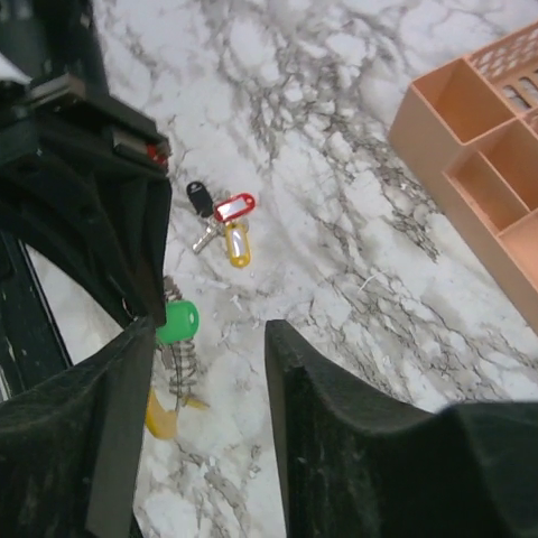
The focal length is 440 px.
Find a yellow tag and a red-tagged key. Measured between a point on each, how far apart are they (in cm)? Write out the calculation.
Yellow tag: pixel (235, 234), depth ≈ 46.9 cm
Red-tagged key: pixel (241, 204), depth ≈ 48.2 cm
Difference in the image plane ≈ 3.5 cm
Depth difference = 48.2 − 46.9 = 1.3 cm
Straight-line distance = √(difference in the image plane² + depth difference²) = √(3.5² + 1.3²) = 3.7 cm
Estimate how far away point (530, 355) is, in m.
0.417
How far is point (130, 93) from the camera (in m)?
0.546
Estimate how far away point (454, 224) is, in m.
0.461
